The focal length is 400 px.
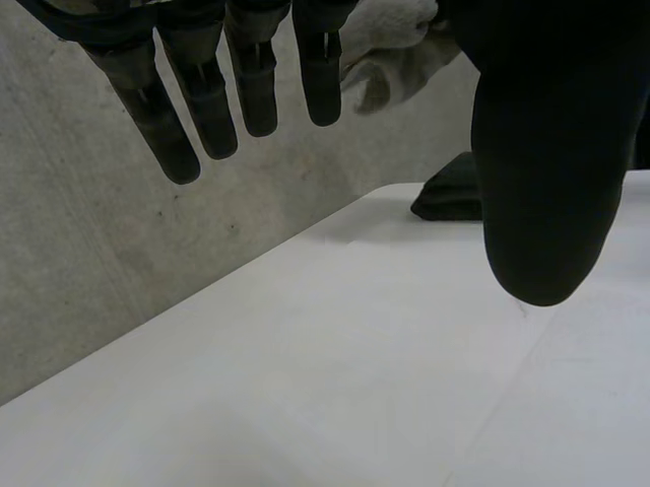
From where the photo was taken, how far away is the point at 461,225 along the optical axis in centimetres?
63.1

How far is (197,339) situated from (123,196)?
0.26 metres

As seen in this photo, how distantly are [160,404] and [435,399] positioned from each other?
28.8 centimetres

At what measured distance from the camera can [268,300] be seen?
0.59 meters

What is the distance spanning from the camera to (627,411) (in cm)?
26.9

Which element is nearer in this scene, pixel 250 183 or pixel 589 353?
pixel 589 353

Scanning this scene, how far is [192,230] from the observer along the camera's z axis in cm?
69.8

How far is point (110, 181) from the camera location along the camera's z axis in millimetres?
603

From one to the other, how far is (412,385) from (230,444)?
16.6cm

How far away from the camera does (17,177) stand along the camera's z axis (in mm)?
527

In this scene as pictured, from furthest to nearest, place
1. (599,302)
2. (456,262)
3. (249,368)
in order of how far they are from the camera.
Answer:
(456,262) → (249,368) → (599,302)

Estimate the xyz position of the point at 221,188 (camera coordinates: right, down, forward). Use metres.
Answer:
(-0.190, -0.107, 0.728)

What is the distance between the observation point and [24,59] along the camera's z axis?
0.52 meters

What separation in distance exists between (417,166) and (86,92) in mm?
817

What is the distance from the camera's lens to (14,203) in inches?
20.79

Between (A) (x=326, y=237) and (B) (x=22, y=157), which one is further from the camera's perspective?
(A) (x=326, y=237)

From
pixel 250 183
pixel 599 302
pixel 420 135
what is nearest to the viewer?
pixel 599 302

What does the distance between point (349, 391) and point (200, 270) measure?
44.0cm

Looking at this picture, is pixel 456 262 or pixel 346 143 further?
pixel 346 143

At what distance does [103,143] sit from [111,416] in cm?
38.9

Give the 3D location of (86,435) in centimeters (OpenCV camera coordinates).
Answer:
(-25.1, 19.8, 41.4)

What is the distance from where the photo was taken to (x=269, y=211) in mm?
803

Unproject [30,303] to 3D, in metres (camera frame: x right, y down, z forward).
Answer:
(-0.410, 0.079, 0.549)
